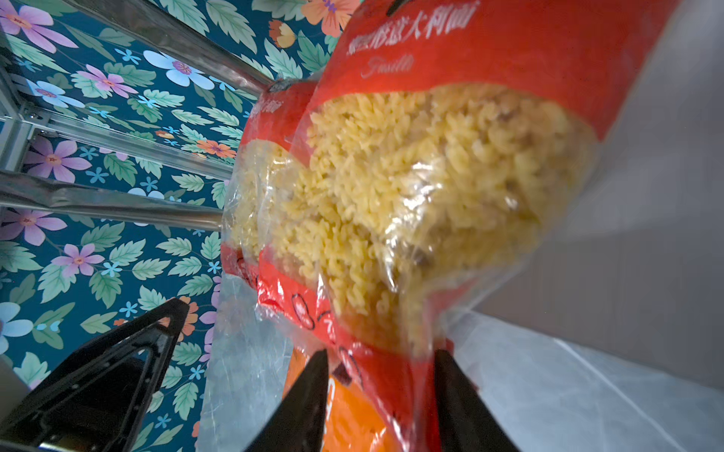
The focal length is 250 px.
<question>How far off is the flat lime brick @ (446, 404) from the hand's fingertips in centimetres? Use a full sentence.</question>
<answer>I don't see the flat lime brick anywhere in the frame.</answer>
